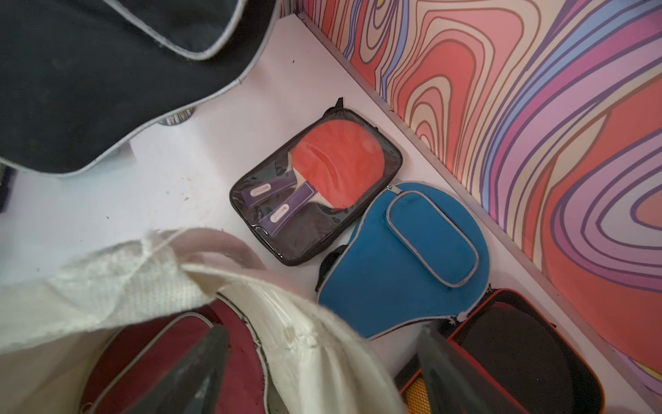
The estimated depth of the blue case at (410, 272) from the camera is 344 millimetres.
Measured against the claw, the blue case lies right.
